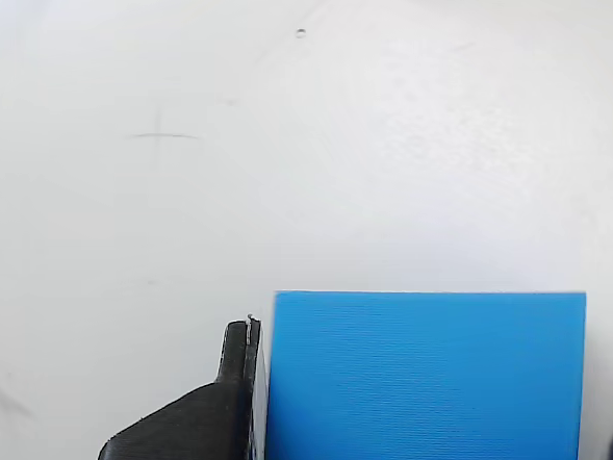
In terms of depth, which comes first from the camera: the spot at [514, 194] or the spot at [167, 138]? spot at [514, 194]
In terms of depth, which comes first from the camera: the spot at [54, 88] or the spot at [126, 348]? spot at [126, 348]
Estimate the distance from the camera to the spot at [15, 432]. Answer in centimeters. Digits only. 18.4
I want to know how far the spot at [264, 71] is from the camera. Answer in centimeters. Digits only. 18.4
Is the separation between the spot at [300, 103] and the camera under 10 centimeters? Yes or no? No.
Based on this photo, what's the distance between the spot at [126, 348] and the spot at [264, 71]? Answer in centimeters. Digits only. 8.0
